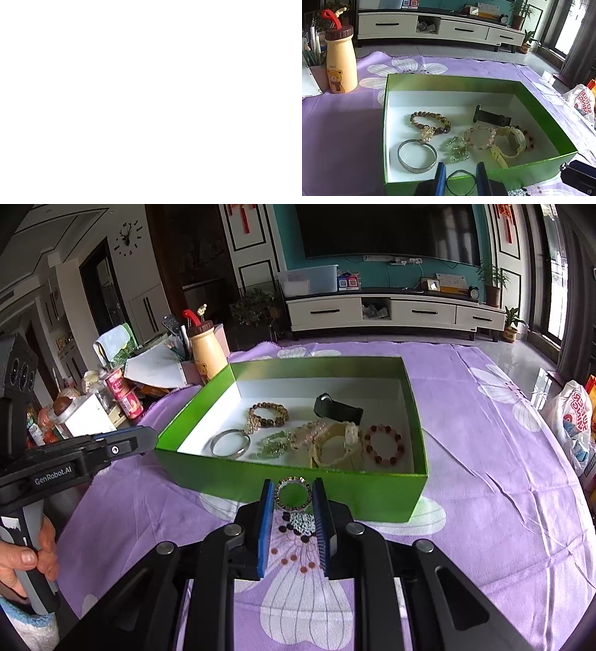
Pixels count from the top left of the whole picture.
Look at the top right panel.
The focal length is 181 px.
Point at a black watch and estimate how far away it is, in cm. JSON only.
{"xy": [491, 118], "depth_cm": 31.0}
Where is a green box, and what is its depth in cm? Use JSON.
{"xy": [519, 170], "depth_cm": 20.0}
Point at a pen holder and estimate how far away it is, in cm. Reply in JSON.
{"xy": [314, 59], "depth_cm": 28.6}
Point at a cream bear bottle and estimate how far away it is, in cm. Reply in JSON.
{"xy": [340, 62], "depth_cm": 28.6}
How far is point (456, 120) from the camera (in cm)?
34.1
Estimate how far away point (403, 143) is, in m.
0.27
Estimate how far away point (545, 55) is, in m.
2.61
